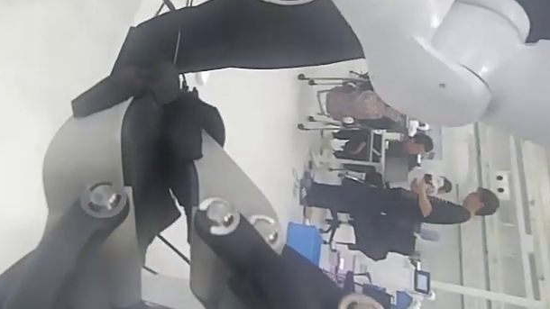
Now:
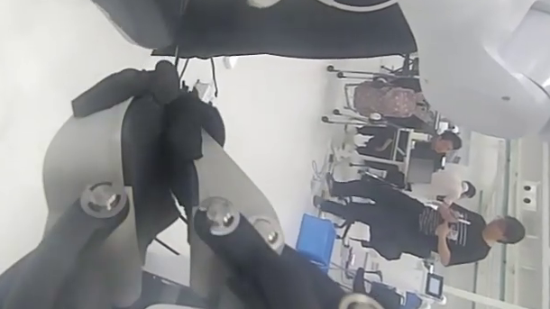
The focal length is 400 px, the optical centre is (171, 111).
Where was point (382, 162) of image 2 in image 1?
[360, 164]
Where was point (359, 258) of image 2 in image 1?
[347, 261]
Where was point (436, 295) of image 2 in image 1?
[425, 291]
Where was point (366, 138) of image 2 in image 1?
[342, 142]
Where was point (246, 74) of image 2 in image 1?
[220, 88]
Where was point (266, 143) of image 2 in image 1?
[245, 155]
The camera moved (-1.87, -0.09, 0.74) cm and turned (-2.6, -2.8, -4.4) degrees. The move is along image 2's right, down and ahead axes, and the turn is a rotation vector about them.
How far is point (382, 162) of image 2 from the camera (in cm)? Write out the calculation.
Same point in image 1: (360, 164)
Lens distortion: small
Corrected for the turn = (360, 164) rotated by (2.6, 2.8, 4.4) degrees = (379, 162)
Parallax in x = 379 - 382 = -3 px, too small to triangulate
Depth ≈ 384.0 cm
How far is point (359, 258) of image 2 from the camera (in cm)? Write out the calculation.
Same point in image 1: (347, 261)
Lens distortion: small
Corrected for the turn = (347, 261) rotated by (2.6, 2.8, 4.4) degrees = (356, 257)
Parallax in x = 356 - 359 = -3 px, too small to triangulate
Depth ≈ 407.3 cm
